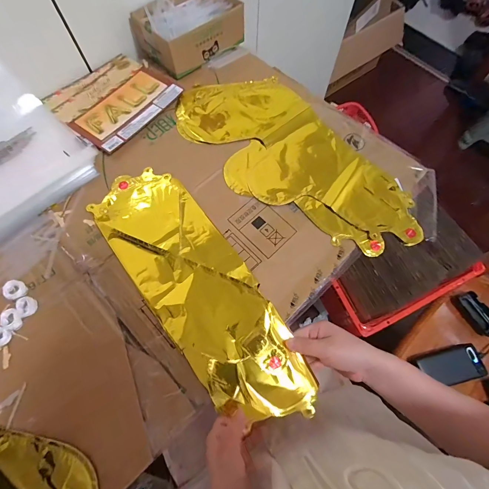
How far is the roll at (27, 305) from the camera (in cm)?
37.6
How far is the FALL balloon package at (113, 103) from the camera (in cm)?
52.4
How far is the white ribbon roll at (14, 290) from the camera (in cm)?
38.6
